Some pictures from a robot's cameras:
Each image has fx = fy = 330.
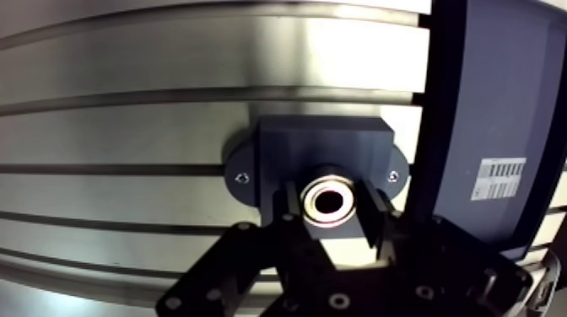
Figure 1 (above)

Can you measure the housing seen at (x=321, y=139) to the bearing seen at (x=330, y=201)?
3.5 cm
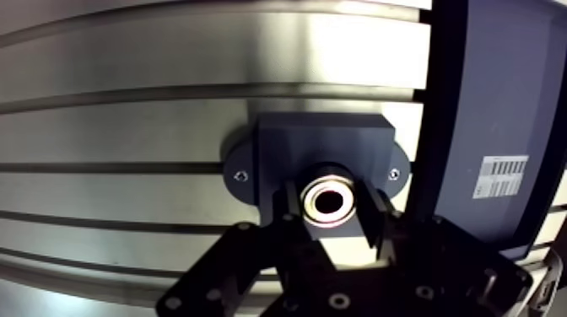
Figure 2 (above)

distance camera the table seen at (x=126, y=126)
18.9 cm
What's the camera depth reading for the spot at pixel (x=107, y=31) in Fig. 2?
16.2 cm
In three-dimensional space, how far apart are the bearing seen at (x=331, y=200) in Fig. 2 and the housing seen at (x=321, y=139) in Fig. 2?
3.4 cm
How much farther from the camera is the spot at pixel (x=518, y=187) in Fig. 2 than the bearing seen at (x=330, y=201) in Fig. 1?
2.9 cm
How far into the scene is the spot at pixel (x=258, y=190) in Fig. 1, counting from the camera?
19.5 cm
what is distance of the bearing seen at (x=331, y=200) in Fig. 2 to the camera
17.5 cm
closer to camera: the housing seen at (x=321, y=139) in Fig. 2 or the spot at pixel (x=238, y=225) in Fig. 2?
The spot at pixel (x=238, y=225) in Fig. 2
